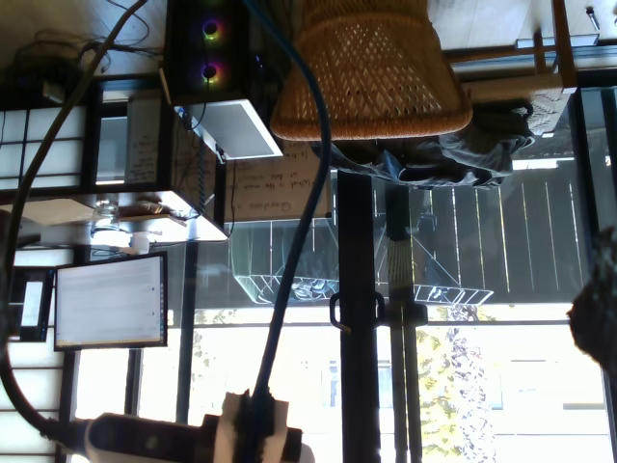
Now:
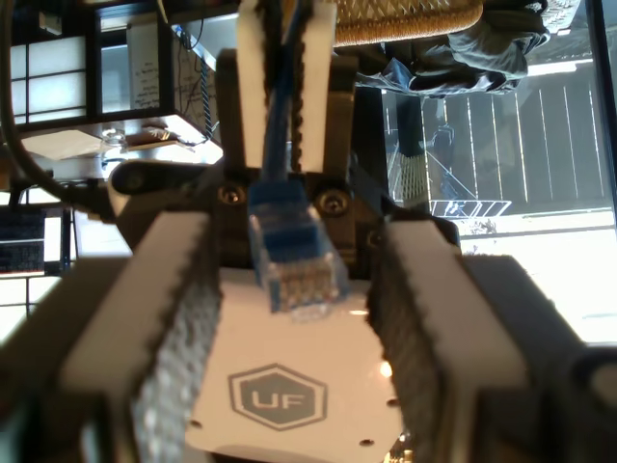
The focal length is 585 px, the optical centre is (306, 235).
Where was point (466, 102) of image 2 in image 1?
[451, 192]
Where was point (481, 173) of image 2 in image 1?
[464, 260]
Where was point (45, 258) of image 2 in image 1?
[23, 323]
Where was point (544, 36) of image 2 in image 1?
[529, 138]
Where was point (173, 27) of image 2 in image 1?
[175, 108]
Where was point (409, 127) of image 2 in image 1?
[396, 212]
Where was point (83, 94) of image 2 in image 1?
[79, 161]
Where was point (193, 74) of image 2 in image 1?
[190, 150]
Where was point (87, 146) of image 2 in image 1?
[79, 214]
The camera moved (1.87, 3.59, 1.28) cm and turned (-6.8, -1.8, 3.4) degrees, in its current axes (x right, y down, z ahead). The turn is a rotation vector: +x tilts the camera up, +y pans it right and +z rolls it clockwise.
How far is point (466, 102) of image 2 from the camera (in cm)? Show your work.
Match in image 1: (451, 192)
Lens distortion: small
With the camera's turn undone = (451, 192) rotated by (6.8, 1.8, -3.4) degrees = (468, 111)
Shift in y = 111 − 102 = 9 px, too small to triangulate
Estimated depth ≈ 293.1 cm
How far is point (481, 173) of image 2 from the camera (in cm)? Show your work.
Match in image 1: (464, 260)
Lens distortion: small
With the camera's turn undone = (464, 260) rotated by (6.8, 1.8, -3.4) degrees = (484, 180)
Shift in y = 180 − 173 = 7 px, too small to triangulate
Estimated depth ≈ 291.5 cm
